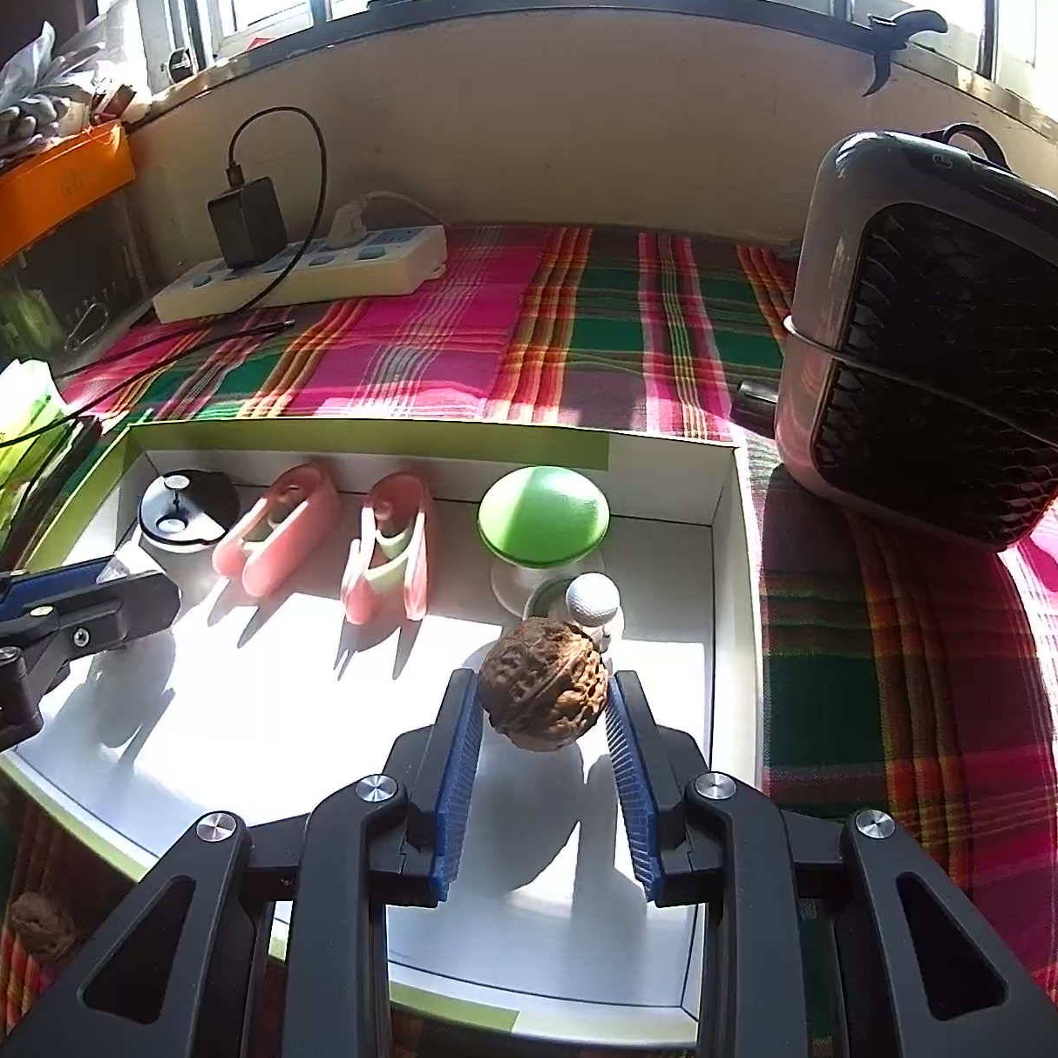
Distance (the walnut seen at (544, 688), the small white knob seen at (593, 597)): 1.0 inches.
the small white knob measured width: 0.5 inches.
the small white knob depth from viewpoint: 4.8 inches.
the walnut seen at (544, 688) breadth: 1.1 inches.
